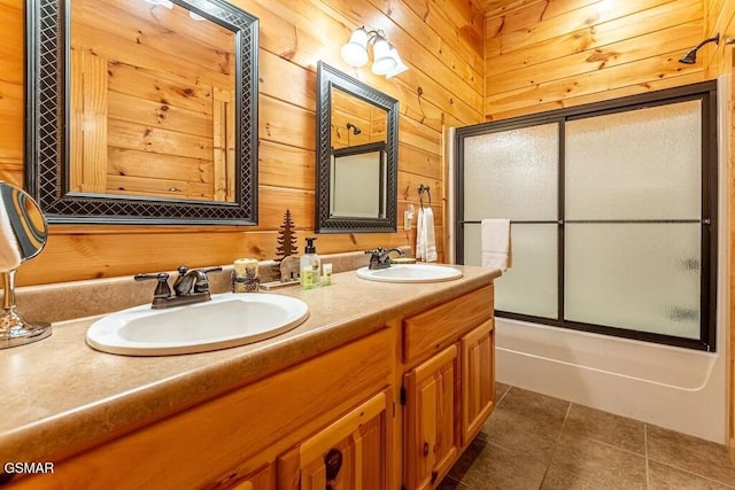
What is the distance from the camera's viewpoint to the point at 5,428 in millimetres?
367

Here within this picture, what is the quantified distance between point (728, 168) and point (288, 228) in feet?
6.74

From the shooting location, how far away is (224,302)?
967 millimetres

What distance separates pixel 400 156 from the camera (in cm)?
200

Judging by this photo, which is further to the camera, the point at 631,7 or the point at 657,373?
the point at 631,7

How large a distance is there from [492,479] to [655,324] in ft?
4.15

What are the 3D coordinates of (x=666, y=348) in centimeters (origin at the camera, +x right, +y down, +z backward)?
(158, 54, -180)

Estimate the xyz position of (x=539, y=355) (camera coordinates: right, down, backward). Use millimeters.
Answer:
(1087, 698, -2158)

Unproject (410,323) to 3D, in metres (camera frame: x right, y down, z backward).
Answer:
(0.13, 0.24, -1.03)

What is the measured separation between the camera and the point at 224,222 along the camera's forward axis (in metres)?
1.12

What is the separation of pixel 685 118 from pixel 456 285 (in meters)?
1.66

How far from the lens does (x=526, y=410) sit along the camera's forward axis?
194cm

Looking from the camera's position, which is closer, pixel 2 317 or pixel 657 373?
pixel 2 317

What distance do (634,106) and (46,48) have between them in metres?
2.53

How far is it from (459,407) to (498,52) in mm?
2942

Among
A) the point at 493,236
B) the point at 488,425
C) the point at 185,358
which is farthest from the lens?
the point at 493,236

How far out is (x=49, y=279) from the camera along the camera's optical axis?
81 cm

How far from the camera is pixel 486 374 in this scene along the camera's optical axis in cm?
152

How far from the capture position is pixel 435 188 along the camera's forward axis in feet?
7.84

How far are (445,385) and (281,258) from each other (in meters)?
0.75

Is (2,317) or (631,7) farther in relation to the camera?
(631,7)

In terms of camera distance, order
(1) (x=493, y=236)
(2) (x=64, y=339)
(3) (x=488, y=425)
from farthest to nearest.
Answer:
(1) (x=493, y=236)
(3) (x=488, y=425)
(2) (x=64, y=339)

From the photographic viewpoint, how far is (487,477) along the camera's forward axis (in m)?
1.43
